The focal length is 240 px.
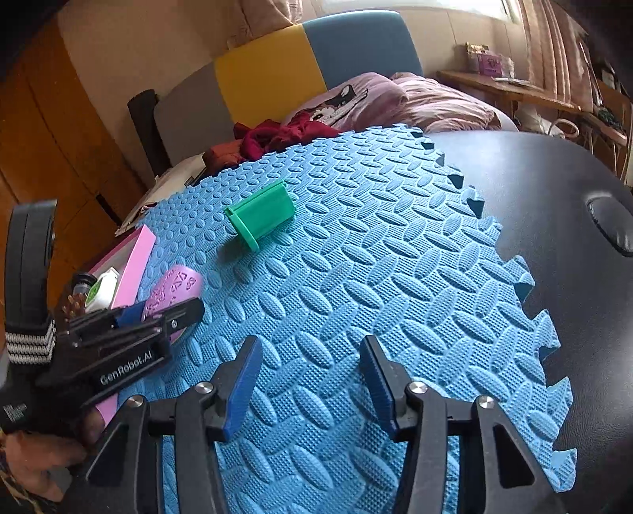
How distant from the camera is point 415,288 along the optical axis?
14.2 cm

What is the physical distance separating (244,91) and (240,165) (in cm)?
58.1

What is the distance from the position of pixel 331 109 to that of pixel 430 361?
0.672 metres

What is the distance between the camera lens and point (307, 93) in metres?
0.684

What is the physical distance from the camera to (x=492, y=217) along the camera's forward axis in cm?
15.7

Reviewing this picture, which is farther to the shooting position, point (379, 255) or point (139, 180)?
point (139, 180)

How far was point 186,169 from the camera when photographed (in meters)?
0.664

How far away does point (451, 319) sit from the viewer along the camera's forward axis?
122 millimetres

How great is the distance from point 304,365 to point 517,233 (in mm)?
191

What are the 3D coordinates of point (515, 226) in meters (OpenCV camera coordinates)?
(0.169, -0.041, 0.146)

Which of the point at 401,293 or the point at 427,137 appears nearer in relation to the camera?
the point at 401,293

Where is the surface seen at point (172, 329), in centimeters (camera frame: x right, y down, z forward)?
(-9.4, 3.6, 14.3)

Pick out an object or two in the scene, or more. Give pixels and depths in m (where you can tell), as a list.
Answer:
- mat (356, 276): 0.162 m
- shell (174, 290): 0.172 m
- black table (554, 190)

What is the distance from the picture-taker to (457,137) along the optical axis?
0.277 metres

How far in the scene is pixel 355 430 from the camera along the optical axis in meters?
0.102

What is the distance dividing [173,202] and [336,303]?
0.418 m

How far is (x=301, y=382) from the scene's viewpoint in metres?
0.128
